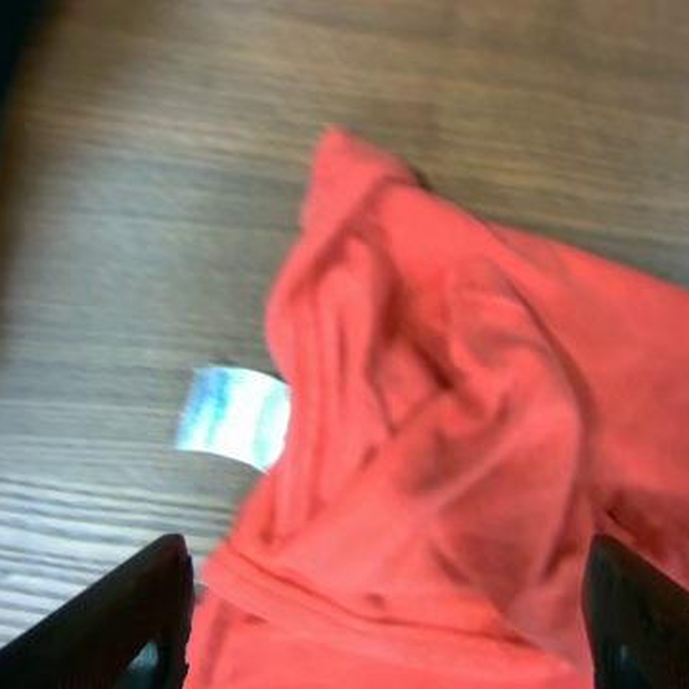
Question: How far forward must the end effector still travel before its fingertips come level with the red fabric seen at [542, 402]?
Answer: 9.3 centimeters

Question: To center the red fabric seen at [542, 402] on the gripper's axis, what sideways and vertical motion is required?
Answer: Right 4.6 centimeters / down 2.7 centimeters

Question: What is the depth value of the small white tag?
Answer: 22.1 centimeters

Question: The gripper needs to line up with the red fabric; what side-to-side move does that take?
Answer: Right 4.6 centimeters

